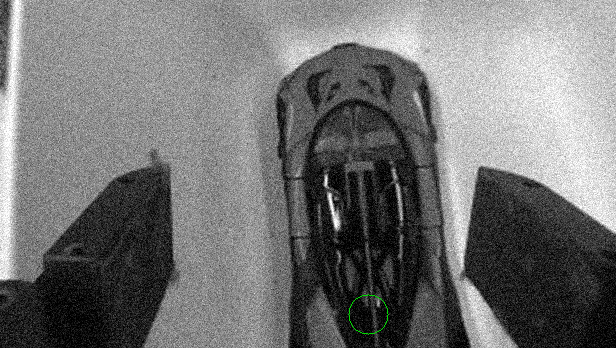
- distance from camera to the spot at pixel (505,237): 9.2 cm
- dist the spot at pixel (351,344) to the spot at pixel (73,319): 14.0 cm
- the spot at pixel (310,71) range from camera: 22.4 cm
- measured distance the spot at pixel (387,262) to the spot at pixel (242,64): 12.0 cm
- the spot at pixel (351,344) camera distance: 19.1 cm
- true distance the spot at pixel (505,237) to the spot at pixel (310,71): 14.9 cm
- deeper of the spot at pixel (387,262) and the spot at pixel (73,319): the spot at pixel (387,262)
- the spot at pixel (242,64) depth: 24.5 cm
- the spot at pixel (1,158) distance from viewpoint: 25.8 cm
